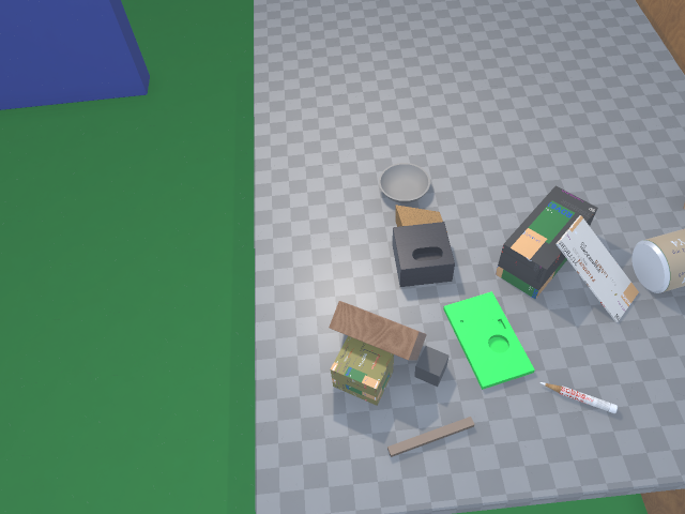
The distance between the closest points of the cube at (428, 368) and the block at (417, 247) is 11 cm.
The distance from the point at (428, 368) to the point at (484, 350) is 9 cm.
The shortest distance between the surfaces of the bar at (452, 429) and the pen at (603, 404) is 10 cm.
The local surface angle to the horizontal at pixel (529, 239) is 0 deg.
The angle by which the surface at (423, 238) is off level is 0 deg.
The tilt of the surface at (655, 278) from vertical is 0 deg.
